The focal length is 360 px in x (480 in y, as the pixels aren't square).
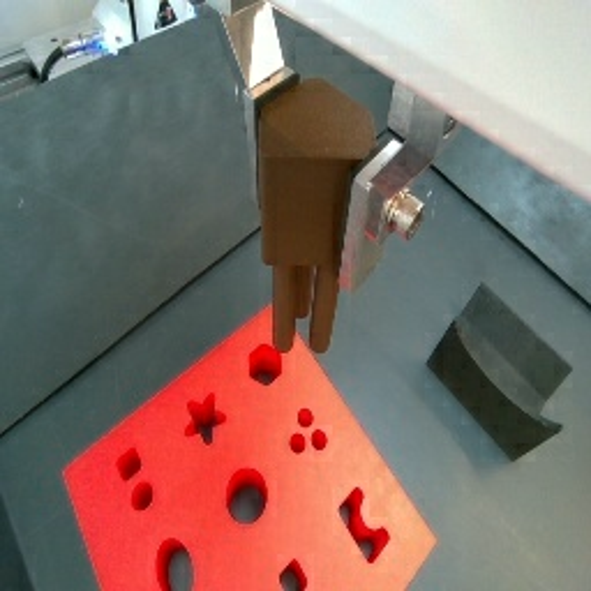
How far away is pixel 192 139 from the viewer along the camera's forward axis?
434 mm

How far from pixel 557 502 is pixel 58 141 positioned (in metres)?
0.58

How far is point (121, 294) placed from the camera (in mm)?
407

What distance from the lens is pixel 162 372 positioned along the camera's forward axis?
15.84 inches

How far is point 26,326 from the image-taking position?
14.15 inches

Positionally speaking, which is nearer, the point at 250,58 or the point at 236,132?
the point at 250,58

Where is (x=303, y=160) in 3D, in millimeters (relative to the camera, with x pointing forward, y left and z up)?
(116, -5, 33)

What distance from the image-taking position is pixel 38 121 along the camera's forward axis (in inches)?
13.72

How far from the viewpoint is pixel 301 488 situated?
1.029 feet

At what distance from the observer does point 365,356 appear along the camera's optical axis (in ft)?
1.41

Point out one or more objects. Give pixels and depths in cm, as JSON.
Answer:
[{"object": "red block", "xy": [162, 474], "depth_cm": 30.9}]

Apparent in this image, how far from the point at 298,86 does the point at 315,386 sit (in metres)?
0.25

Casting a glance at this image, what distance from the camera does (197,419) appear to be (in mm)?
351

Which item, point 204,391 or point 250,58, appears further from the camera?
point 204,391

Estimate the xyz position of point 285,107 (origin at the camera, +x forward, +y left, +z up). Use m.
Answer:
(0.129, 0.001, 0.051)

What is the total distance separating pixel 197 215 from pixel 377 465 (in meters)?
0.30

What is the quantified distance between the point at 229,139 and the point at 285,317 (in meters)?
0.33

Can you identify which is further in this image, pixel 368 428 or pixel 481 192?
pixel 481 192
